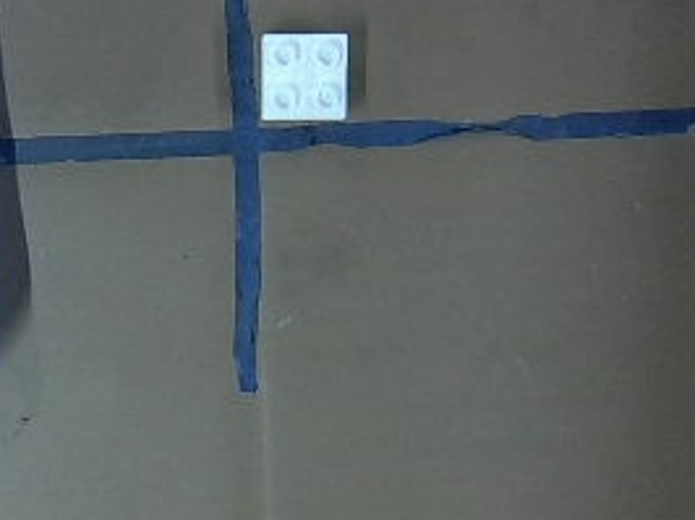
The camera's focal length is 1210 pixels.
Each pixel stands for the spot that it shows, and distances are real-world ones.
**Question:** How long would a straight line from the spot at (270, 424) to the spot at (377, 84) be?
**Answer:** About 0.14 metres.

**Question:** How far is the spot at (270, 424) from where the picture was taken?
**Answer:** Maybe 0.49 metres.

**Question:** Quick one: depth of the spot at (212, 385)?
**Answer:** Roughly 0.49 metres.

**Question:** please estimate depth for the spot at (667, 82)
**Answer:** Depth: 0.49 metres.

